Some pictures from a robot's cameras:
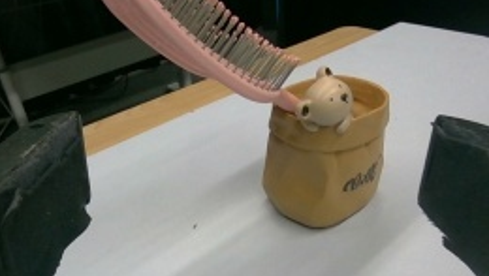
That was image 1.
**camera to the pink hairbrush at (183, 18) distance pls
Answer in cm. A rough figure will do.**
The camera is 18 cm from the pink hairbrush at (183, 18).

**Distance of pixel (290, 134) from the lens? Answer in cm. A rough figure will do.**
Close to 25 cm.

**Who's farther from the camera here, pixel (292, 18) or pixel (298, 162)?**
Pixel (292, 18), it's more distant.

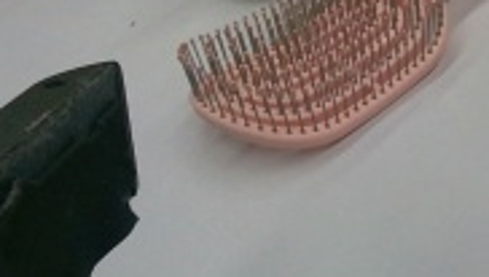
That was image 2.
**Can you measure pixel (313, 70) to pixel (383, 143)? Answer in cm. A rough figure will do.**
The distance is about 4 cm.

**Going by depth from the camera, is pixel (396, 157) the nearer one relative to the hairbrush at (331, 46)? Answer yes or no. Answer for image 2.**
Yes.

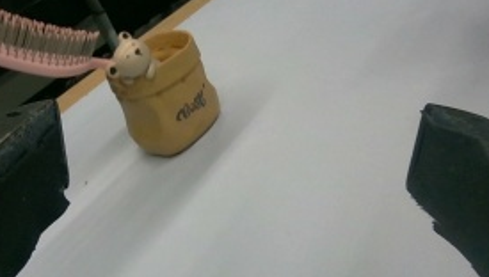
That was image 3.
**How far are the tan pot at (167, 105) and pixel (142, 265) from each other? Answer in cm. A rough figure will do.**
12 cm

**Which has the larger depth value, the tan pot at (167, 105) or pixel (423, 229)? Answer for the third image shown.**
Looks like the tan pot at (167, 105).

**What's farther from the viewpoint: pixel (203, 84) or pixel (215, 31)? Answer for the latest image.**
It's pixel (215, 31).

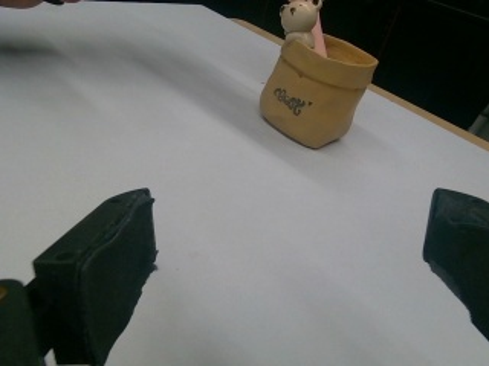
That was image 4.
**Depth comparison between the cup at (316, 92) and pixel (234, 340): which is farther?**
The cup at (316, 92), it's more distant.

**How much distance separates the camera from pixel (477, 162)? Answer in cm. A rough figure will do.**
34 cm or so.

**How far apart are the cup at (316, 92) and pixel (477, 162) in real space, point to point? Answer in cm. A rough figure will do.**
It comes to 21 cm.

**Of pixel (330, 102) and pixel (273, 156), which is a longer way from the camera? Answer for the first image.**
Pixel (273, 156) is further.

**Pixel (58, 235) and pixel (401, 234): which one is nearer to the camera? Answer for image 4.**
Pixel (58, 235) is in front.

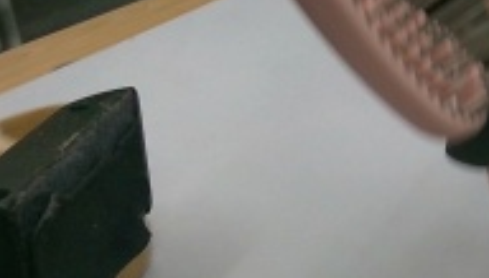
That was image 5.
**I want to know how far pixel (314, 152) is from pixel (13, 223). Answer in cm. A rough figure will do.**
Around 31 cm, point to point.

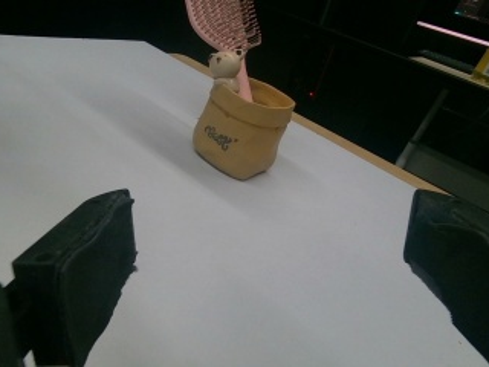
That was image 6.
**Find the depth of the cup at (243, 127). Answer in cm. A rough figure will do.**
Looks like 29 cm.

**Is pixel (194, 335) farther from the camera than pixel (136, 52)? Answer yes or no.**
No.

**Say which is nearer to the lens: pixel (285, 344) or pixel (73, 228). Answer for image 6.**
It looks like pixel (73, 228) is nearer.

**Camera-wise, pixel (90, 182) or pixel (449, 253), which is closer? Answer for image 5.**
Closer: pixel (90, 182)

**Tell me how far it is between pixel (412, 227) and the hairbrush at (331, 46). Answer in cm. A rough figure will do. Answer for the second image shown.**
I get 9 cm.

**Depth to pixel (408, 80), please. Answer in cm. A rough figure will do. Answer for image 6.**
157 cm.

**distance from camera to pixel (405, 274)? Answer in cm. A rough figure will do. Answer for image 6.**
I'd say 27 cm.

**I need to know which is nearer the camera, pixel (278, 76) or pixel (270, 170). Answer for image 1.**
The nearer one is pixel (278, 76).

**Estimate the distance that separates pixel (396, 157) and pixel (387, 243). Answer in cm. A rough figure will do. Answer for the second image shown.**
About 4 cm apart.

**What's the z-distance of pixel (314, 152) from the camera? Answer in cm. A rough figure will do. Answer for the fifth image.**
It's 37 cm away.

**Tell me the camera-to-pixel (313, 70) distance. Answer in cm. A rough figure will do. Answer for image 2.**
Roughly 23 cm from the viewpoint.

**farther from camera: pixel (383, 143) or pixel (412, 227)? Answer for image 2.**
Probably pixel (383, 143).

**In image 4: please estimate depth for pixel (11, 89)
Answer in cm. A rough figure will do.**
It's 27 cm away.

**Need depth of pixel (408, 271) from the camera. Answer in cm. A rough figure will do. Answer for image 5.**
It's roughly 28 cm from the lens.

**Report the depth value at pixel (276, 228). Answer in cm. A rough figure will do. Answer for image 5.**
Looks like 31 cm.

